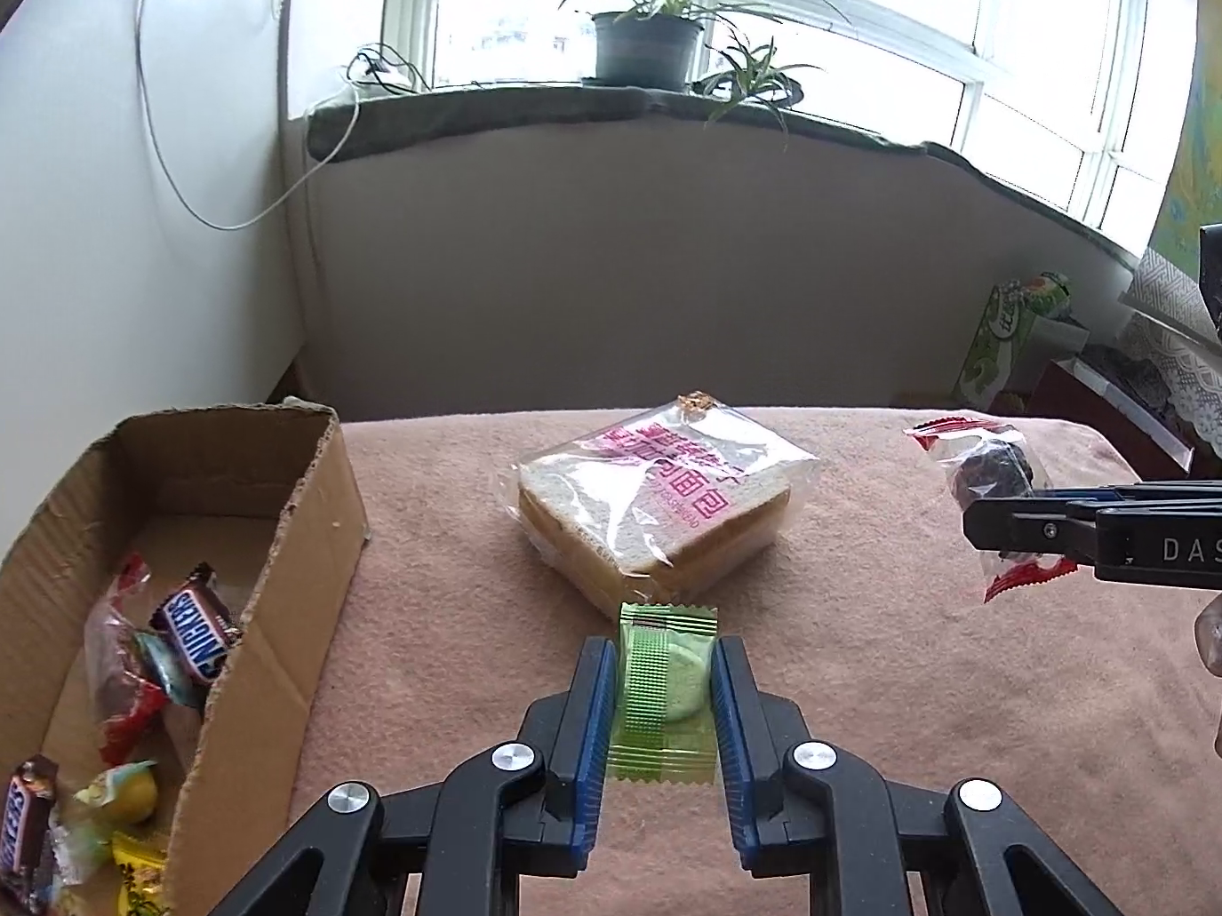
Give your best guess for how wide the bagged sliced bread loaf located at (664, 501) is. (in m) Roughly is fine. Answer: 0.12 metres
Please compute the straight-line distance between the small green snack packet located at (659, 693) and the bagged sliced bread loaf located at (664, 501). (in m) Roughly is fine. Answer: 0.11 metres
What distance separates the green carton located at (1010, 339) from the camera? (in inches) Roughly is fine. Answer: 31 inches
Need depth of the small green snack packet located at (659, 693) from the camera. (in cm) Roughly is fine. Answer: 11 centimetres
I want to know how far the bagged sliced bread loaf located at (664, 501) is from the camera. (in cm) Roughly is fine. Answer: 21 centimetres
